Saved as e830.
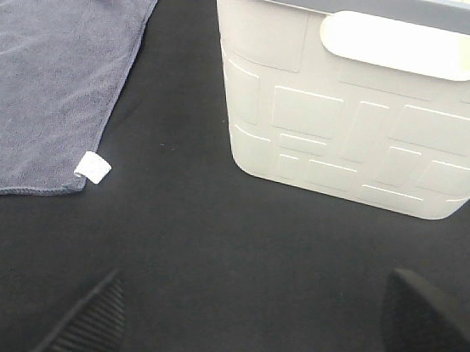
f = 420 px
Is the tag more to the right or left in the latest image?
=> left
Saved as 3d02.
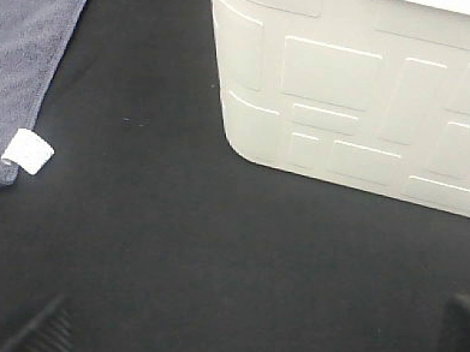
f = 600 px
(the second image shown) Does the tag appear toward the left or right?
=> left
